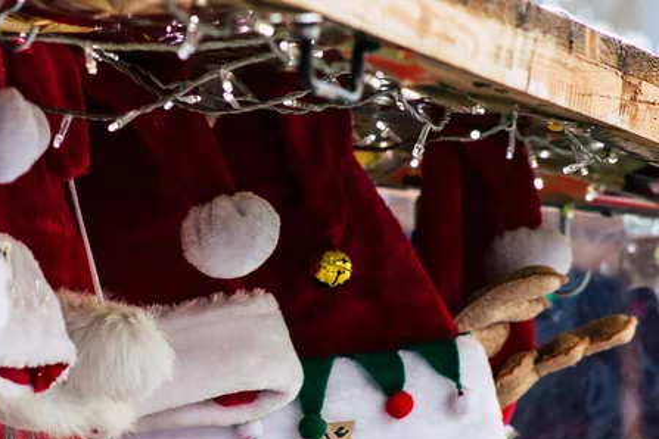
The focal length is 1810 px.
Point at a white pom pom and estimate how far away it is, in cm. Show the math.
Pixel: (230, 234)
Opposite edges: (183, 251), (279, 218)
Span in the image = sqrt((279 - 183)^2 + (251 - 218)^2) = 102 px
True span ≈ 6.4 cm
Distance = focal length * true span / span in the image = 1810 * 6.4 / 102 = 113.6 cm
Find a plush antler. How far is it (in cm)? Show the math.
Pixel: (525, 308)
Opposite edges: (457, 317), (630, 341)
Span in the image = sqrt((630 - 457)^2 + (341 - 317)^2) = 175 px
True span ≈ 13.8 cm
Distance = focal length * true span / span in the image = 1810 * 13.8 / 175 = 142.7 cm
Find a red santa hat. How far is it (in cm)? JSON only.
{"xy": [336, 330], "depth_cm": 131.1}
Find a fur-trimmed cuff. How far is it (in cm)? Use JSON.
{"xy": [339, 404], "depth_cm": 129.3}
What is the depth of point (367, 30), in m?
0.97
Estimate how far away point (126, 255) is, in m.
1.24
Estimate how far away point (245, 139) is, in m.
1.31
